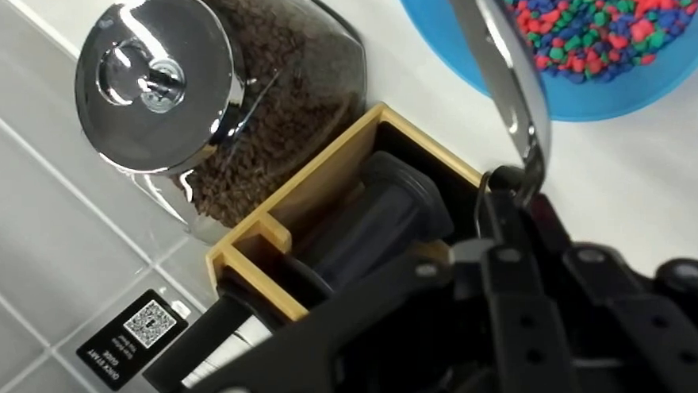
Pixel 268,101 appears at a camera distance of 418 mm.
Measured from the camera, pixel 248,108 is 405 mm away.
When pixel 643,302 and pixel 288,217 are compared by distance to the camera, the closer is pixel 643,302.
The straight-line distance between pixel 649,280 and pixel 288,217 is 380 mm.
The straight-line distance between pixel 643,302 and pixel 268,101 is 348 mm.
Pixel 649,280 is at a depth of 122 mm.
